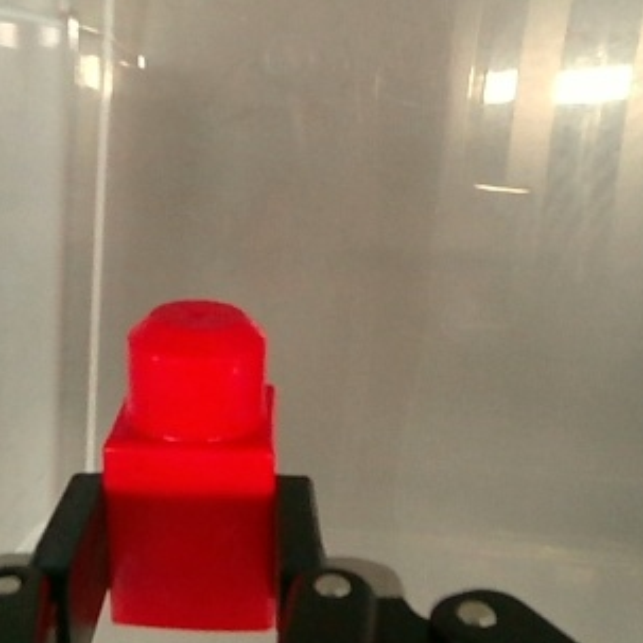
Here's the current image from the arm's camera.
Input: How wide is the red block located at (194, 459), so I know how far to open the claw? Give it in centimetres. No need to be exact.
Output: 3cm
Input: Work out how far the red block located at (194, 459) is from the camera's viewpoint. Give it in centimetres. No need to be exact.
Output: 15cm
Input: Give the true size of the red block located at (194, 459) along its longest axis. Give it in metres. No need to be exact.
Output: 0.06m
